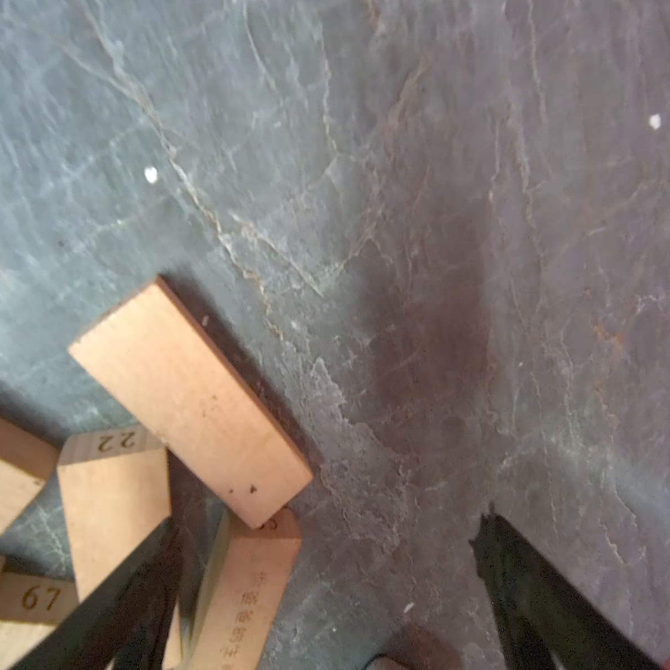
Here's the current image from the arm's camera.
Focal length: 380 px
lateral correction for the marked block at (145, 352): Left.
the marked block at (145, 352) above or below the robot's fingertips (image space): Above.
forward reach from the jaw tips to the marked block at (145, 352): 1.8 centimetres.
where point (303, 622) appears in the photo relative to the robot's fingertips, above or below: Below.
